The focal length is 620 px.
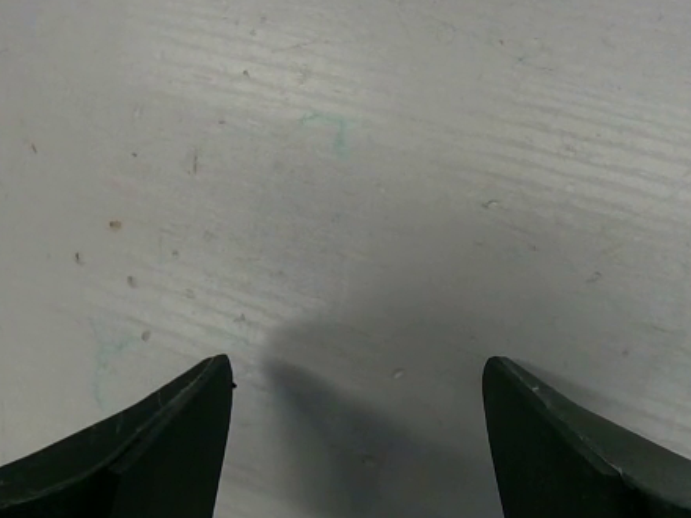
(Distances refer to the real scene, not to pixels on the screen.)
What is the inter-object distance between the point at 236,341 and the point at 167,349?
0.021 metres

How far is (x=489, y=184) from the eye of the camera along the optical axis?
14.8 centimetres

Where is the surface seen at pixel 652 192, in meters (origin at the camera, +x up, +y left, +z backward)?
(0.015, -0.070, -0.139)

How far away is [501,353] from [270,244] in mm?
65

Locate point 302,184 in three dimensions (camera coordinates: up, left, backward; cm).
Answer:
(1.9, 1.1, -16.0)

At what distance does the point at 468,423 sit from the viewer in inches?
5.98

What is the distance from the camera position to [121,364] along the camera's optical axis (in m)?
0.176

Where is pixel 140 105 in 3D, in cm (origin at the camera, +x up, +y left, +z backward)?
(4.1, 5.5, -17.0)

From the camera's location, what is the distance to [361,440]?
0.159 metres

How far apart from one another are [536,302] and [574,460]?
63mm

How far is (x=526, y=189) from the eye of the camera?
146mm

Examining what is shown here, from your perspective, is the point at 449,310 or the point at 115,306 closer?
the point at 449,310

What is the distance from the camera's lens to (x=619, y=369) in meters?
0.142

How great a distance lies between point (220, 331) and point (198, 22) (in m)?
0.081

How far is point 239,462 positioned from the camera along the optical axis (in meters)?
0.168

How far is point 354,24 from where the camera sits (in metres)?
0.154

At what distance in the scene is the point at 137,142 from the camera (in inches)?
6.72

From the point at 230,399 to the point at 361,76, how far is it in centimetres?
8.4

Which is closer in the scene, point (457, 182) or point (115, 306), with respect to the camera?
point (457, 182)

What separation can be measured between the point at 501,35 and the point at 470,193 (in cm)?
3.7
